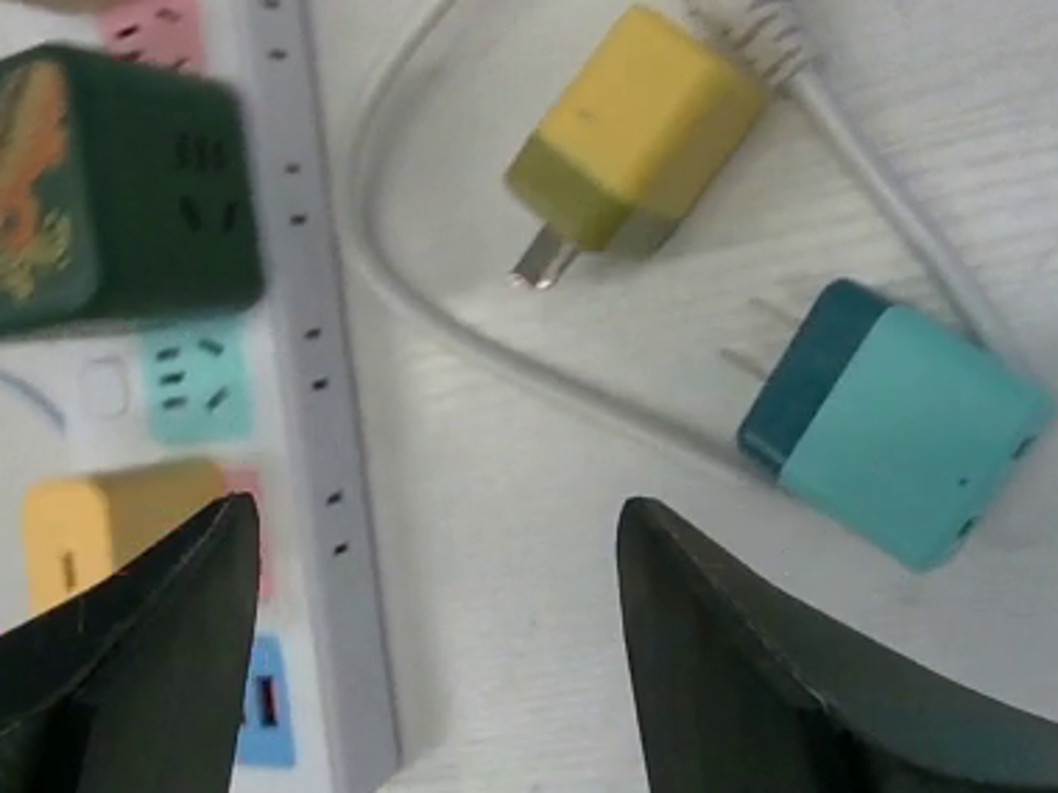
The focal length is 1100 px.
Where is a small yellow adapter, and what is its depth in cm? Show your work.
Location: (104, 529)
Opposite edges: (25, 554), (212, 461)
Span in the image = √((212 − 25)² + (554 − 461)²) = 209 px
True span ≈ 4.8 cm
Distance from the camera = focal length × true span ÷ span in the image = 1100 × 4.8 ÷ 209 = 25.3 cm
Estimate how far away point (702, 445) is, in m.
0.246
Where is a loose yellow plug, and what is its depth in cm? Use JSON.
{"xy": [635, 129], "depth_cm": 21.2}
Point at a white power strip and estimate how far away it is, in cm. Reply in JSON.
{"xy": [302, 263], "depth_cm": 27.2}
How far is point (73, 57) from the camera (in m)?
0.213
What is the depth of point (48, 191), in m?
0.214
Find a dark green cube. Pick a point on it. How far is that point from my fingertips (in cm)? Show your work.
Where the fingertips would meet: at (436, 524), depth ≈ 14.9 cm
Dark green cube: at (76, 194), depth ≈ 21.2 cm
Ahead = object depth − fingertip depth = 21.2 − 14.9 = 6.3 cm
Right of the fingertips ≈ -7.0 cm
Down from the fingertips ≈ -5.6 cm
Distance = √(ahead² + right² + down²) = √(6.3² + (-7.0)² + (-5.6)²) = 11.0 cm
